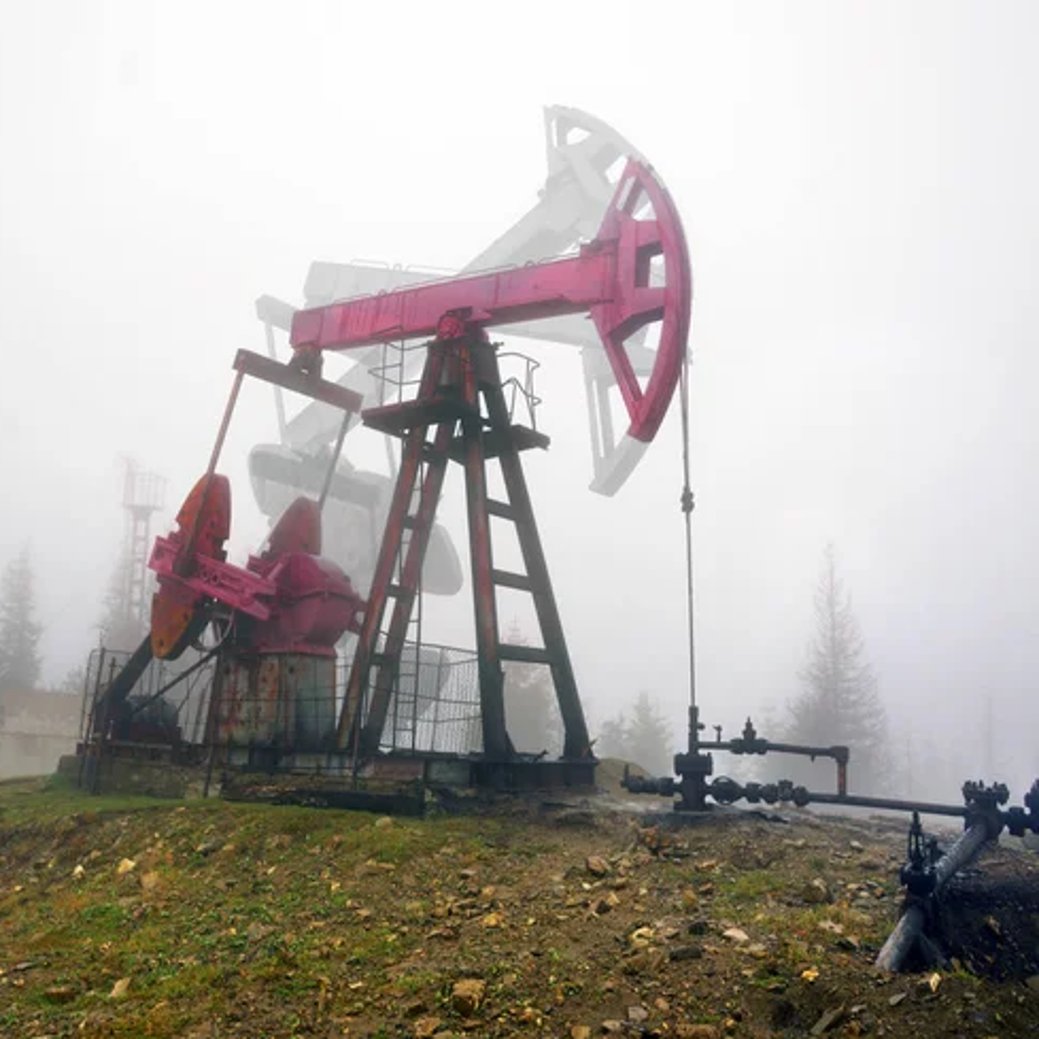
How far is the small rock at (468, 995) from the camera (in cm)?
449.6
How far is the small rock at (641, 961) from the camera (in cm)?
468.0
